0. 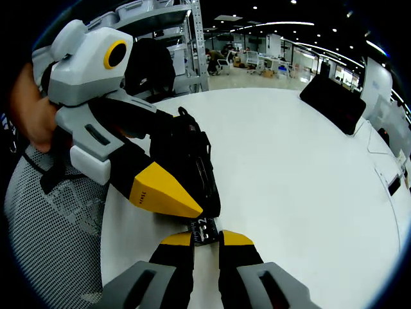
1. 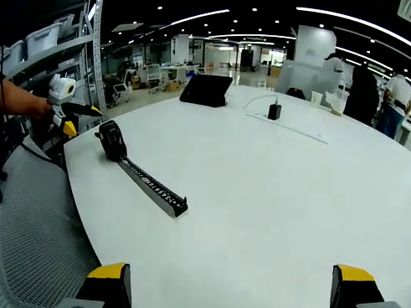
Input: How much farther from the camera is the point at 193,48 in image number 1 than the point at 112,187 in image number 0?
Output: 195.8 inches
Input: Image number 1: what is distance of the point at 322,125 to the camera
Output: 19.4 inches
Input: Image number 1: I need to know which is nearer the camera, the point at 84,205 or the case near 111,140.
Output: the point at 84,205
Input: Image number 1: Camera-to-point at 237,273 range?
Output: 6.3 inches
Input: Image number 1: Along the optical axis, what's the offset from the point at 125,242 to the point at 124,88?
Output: 149.0 inches
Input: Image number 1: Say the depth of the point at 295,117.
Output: 21.1 inches
